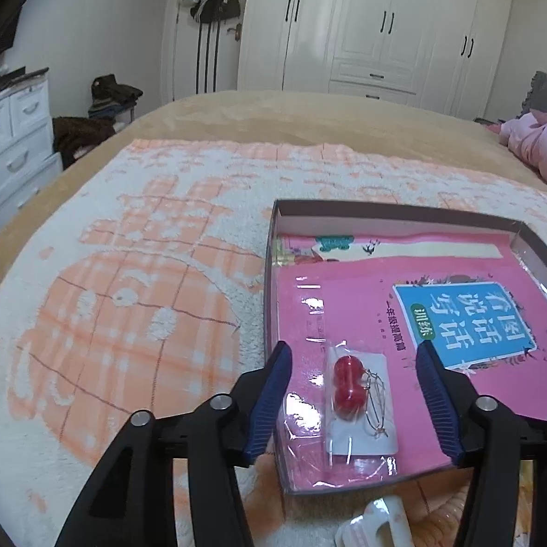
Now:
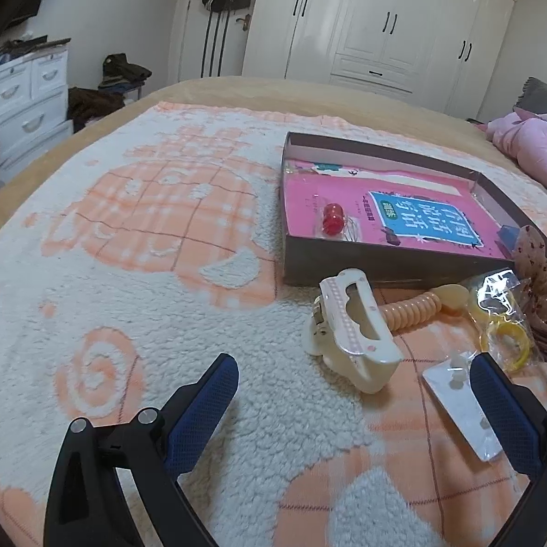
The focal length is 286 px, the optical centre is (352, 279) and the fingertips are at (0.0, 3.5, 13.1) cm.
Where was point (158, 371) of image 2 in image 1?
out of view
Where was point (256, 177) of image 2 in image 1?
[237, 283]
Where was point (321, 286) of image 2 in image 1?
[343, 539]
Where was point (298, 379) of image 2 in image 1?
out of view
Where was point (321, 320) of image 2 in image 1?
out of view
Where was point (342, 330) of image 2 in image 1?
out of view
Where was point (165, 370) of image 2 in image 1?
out of view
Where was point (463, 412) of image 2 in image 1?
out of view
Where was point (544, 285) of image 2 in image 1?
out of view
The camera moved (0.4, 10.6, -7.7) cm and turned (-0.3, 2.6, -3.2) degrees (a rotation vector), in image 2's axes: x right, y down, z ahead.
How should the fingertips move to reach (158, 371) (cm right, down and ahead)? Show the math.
Match in image 1: out of view, so can't triangulate
Depth by eye: about 11.3 cm
Right of the camera: about -9.7 cm
Down from the camera: about 4.6 cm
From the fingertips = (right, down, depth) - fingertips = (-9.7, 4.6, 11.3) - (0.0, 3.5, 13.1) = (-9.7, 1.1, -1.8) cm
Is that point where the fingertips would close? no
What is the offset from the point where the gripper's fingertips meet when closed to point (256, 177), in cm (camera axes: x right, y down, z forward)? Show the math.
Match in image 1: (237, 283)
Lens distortion: too large to triangulate
Depth by eye: about 28.2 cm
Right of the camera: about -10.3 cm
Down from the camera: about -10.9 cm
From the fingertips = (right, down, depth) - fingertips = (-10.3, -10.9, 28.2) - (0.0, 3.5, 13.1) = (-10.3, -14.4, 15.1) cm
Is that point where the fingertips would close? no
